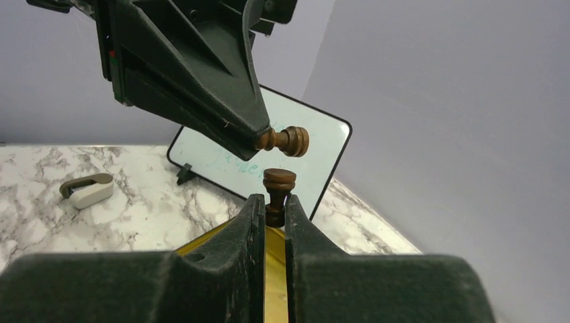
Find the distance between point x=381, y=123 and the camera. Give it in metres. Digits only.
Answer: 0.667
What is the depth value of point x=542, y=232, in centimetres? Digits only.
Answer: 45.2
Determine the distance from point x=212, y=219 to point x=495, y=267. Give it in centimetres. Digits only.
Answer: 49.6
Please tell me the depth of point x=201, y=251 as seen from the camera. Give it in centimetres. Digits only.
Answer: 7.7
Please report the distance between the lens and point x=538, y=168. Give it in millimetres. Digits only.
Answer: 451
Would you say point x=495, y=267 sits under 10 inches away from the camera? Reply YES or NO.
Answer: NO
